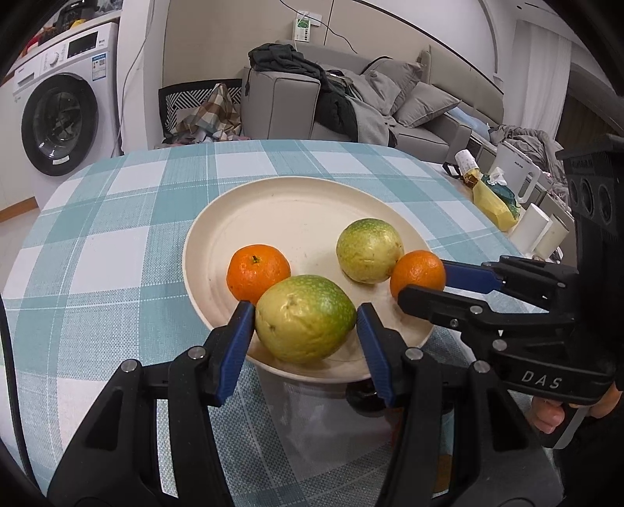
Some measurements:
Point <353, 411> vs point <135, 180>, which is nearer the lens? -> point <353, 411>
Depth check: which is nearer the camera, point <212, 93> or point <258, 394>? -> Point <258, 394>, I think.
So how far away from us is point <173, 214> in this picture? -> 24.2 centimeters.
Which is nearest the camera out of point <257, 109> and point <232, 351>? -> Should be point <232, 351>.
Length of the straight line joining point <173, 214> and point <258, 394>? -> I get 20.9 centimeters.
